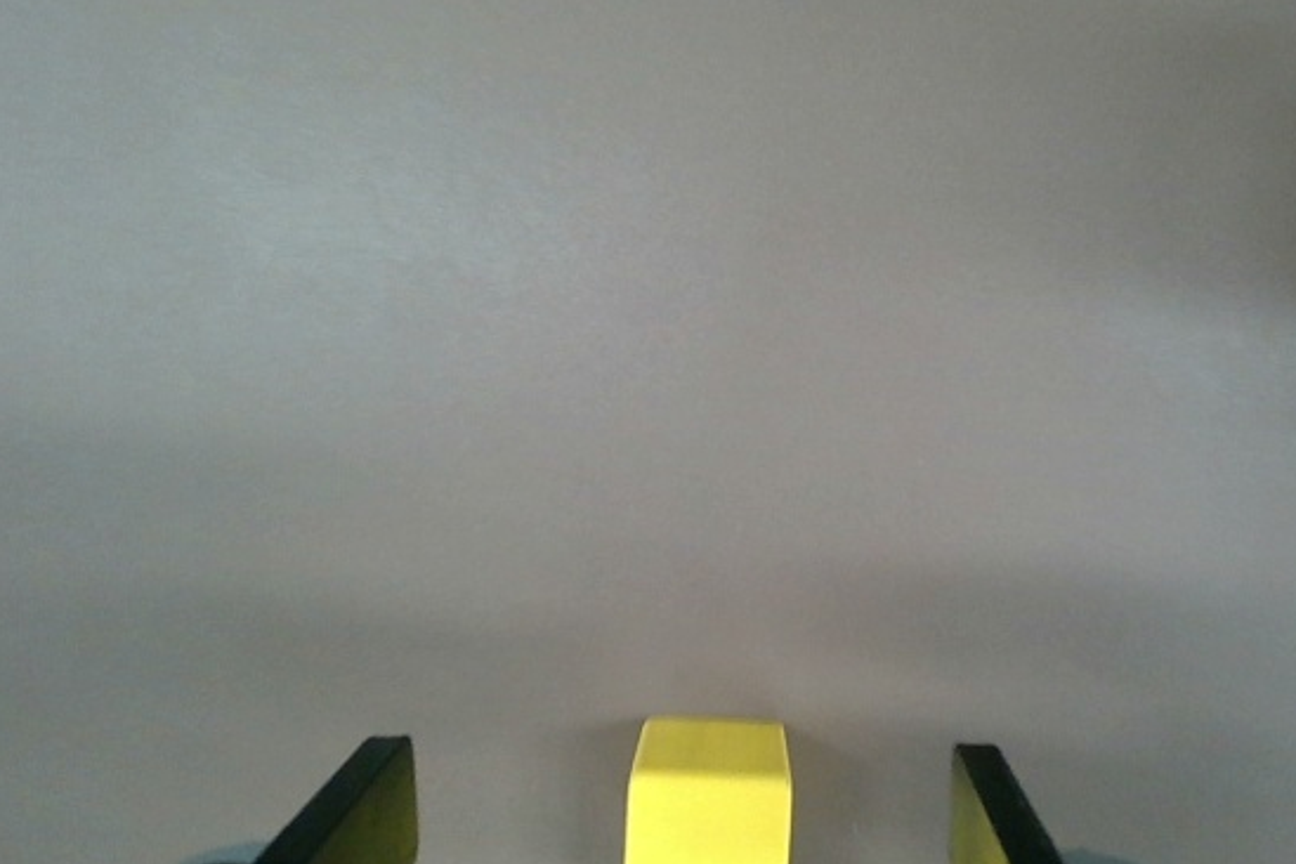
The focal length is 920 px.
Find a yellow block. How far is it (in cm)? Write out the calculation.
Location: (711, 782)
Edge pixels: (626, 824), (789, 831)
Apparent size = sqrt((789 - 626)**2 + (831 - 824)**2) = 163 px
Real size ~ 4.9 cm
Depth = focal length * real size / apparent size = 920 * 4.9 / 163 = 27.7 cm
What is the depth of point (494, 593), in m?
0.319
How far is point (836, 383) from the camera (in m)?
0.313
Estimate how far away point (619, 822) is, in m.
0.322
